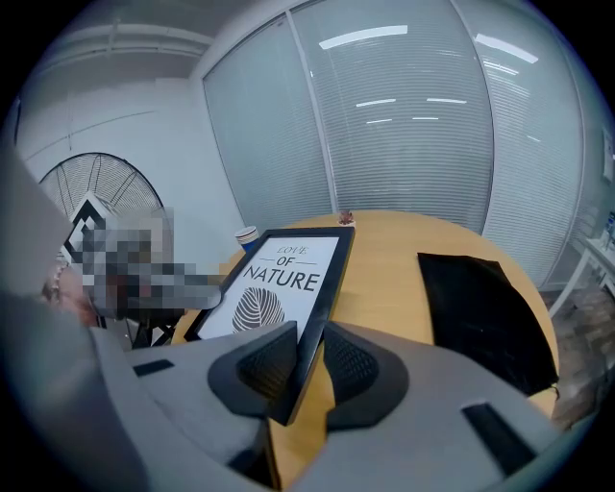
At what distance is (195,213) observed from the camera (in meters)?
1.202

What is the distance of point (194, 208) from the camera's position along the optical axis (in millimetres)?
1188

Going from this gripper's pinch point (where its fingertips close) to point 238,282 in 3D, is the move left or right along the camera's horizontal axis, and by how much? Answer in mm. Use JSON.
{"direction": "left", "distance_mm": 79}

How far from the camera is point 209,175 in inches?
49.43

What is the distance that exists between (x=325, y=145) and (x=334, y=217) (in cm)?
55.1

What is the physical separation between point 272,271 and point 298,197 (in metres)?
1.089

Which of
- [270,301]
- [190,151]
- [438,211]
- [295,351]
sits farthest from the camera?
[190,151]

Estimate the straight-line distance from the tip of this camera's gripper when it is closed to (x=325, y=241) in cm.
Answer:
9.0

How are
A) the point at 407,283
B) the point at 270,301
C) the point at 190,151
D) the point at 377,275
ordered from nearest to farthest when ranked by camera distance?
the point at 270,301 → the point at 407,283 → the point at 377,275 → the point at 190,151

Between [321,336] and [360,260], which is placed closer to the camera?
[321,336]

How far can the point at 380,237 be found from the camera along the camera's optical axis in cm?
46.3

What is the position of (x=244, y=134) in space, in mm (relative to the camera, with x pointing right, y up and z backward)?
(-565, 986, -1015)

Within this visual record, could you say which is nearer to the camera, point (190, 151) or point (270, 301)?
point (270, 301)

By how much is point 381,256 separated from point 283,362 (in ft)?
1.219

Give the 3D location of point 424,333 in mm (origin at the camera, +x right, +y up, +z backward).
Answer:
(187, -142, -178)

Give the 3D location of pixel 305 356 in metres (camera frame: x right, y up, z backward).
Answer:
(-0.003, -0.089, -0.103)

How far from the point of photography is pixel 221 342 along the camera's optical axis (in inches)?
2.44

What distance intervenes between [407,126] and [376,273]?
90.3cm

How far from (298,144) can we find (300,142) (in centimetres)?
2.0

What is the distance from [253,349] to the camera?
0.060 meters

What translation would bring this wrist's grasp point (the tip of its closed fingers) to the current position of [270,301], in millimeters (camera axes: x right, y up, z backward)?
(-32, -2, -33)

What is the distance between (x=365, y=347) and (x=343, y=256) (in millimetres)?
95

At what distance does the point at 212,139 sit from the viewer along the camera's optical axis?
1.150 metres

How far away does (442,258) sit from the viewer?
0.972 ft

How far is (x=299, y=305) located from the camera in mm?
129

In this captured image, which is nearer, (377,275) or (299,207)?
(377,275)

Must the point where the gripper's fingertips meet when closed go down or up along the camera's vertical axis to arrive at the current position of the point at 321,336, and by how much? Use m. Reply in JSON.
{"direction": "down", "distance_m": 0.022}
